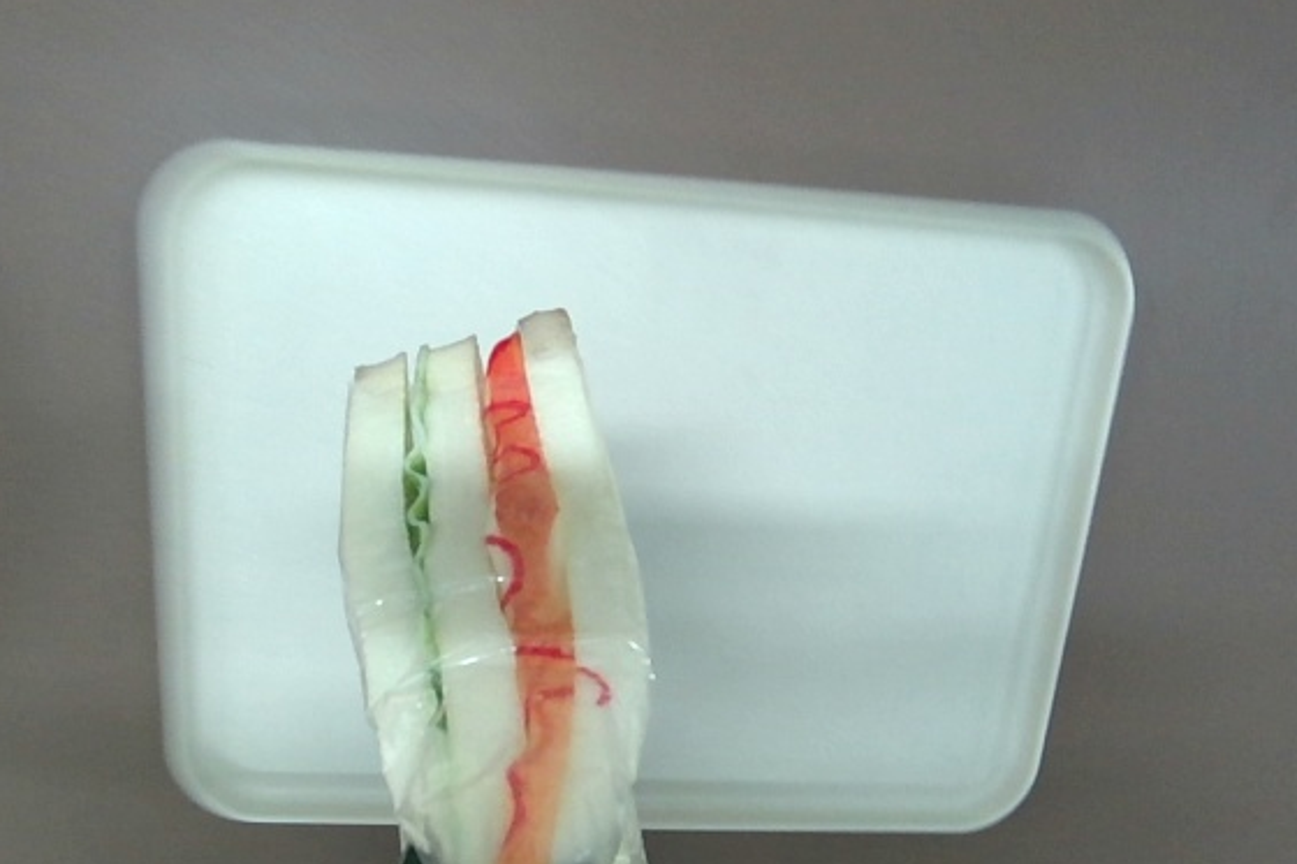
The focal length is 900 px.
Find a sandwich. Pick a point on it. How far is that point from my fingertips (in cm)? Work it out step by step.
Where the fingertips would meet: at (511, 844), depth ≈ 16.3 cm
Sandwich: at (501, 684), depth ≈ 13.2 cm
Forward = object depth - fingertip depth = 13.2 - 16.3 = -3.1 cm
Right of the fingertips ≈ 0.1 cm
Down from the fingertips ≈ -3.4 cm
Straight-line distance = sqrt(forward^2 + right^2 + down^2) = sqrt((-3.1)^2 + 0.1^2 + (-3.4)^2) = 4.6 cm
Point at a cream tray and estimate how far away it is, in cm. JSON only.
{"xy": [874, 496], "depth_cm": 37.9}
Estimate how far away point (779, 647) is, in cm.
39.2
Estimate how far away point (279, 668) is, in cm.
37.4
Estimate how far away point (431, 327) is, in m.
0.35
